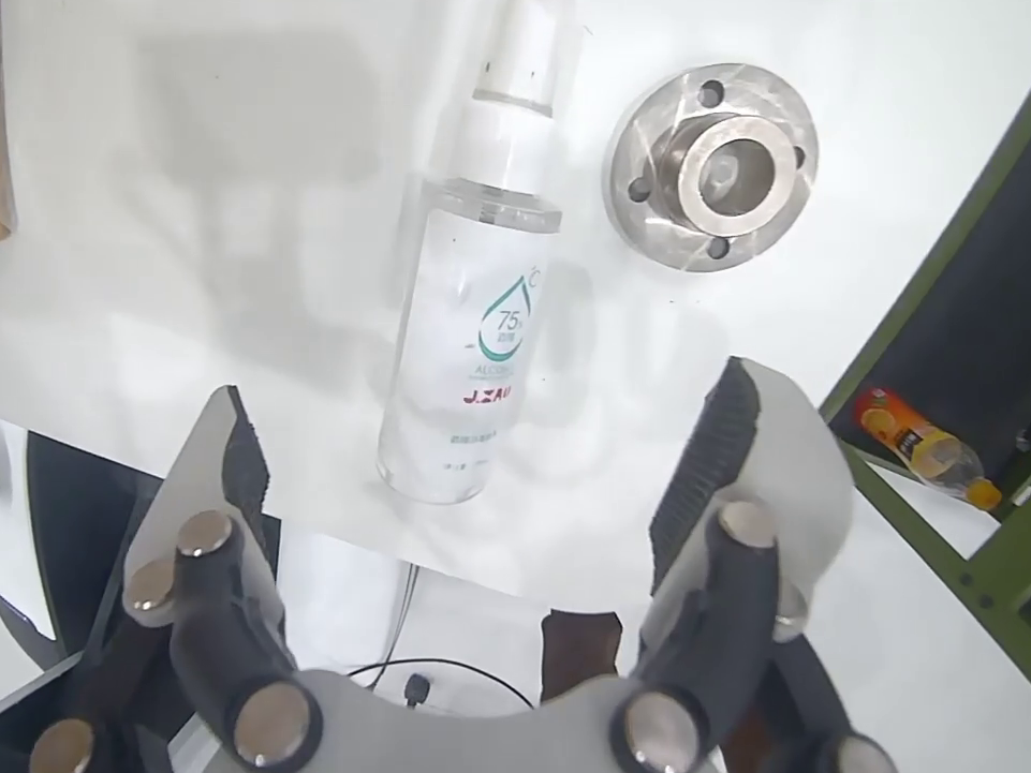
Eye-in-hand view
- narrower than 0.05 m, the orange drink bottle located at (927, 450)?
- nope
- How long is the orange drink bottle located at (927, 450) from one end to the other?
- 20.1 cm end to end.
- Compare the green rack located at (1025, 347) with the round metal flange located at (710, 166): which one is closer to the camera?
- Should be the round metal flange.
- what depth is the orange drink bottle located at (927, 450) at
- Around 59.8 cm.
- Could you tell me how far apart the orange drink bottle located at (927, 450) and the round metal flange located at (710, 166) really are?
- That's roughly 68.3 cm.
